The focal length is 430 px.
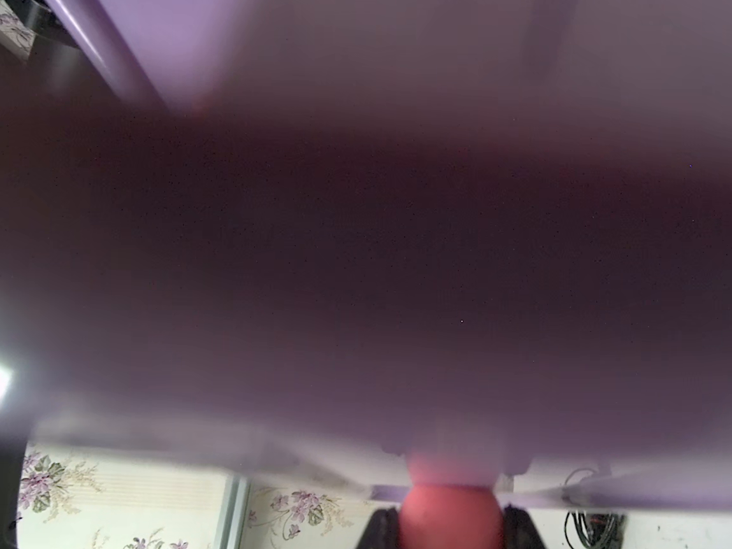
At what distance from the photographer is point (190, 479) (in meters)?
0.683

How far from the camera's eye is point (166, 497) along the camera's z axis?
2.230 ft

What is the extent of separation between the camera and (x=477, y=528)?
79 mm

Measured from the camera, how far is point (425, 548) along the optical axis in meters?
0.081

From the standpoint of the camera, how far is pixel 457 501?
8.2 centimetres

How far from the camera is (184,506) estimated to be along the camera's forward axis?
2.202 ft

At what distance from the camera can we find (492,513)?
80 millimetres

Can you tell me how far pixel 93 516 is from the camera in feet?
2.243

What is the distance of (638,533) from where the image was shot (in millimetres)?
220
